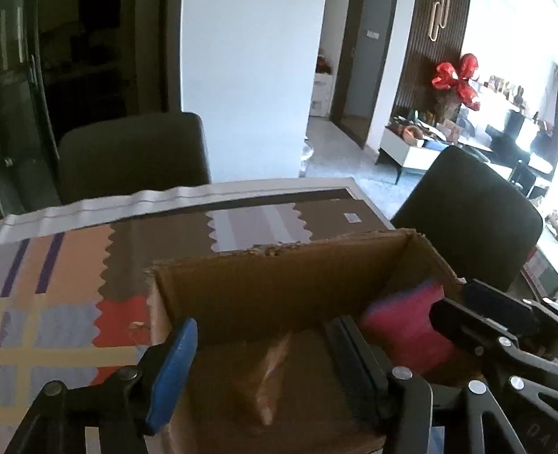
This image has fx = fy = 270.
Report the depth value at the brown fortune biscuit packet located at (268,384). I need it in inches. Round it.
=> 9
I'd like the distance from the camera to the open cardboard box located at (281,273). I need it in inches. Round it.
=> 8
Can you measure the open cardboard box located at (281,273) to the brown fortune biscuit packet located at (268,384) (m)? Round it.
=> 0.12
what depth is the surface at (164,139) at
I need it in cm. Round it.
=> 55
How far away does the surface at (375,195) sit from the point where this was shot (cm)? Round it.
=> 202
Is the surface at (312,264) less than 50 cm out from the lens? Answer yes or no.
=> yes
